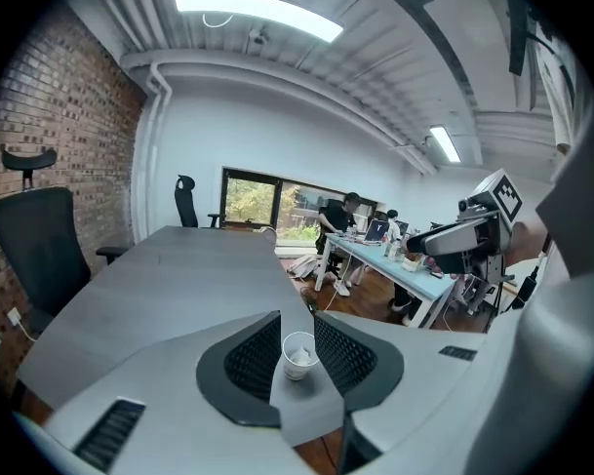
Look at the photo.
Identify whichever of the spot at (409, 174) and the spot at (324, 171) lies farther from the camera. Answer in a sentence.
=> Comparing how far the spot at (409, 174) and the spot at (324, 171) are from the camera, the farther is the spot at (409, 174).
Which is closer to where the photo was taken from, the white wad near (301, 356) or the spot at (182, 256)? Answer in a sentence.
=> Out of the white wad near (301, 356) and the spot at (182, 256), closest to the camera is the white wad near (301, 356).
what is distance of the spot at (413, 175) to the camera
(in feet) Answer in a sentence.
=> Along the camera's viewing axis, the spot at (413, 175) is 11 feet out.
